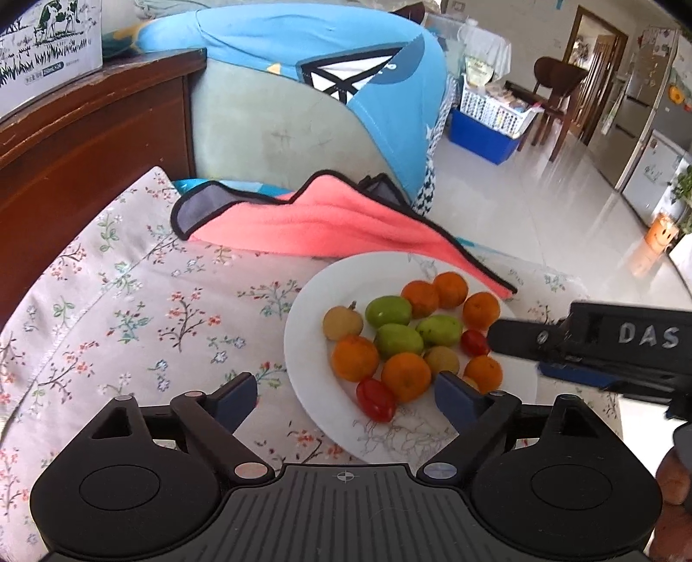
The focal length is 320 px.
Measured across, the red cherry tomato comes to 31 millimeters.
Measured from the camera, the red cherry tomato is 194 millimeters away.
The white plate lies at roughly 254 millimeters from the camera.
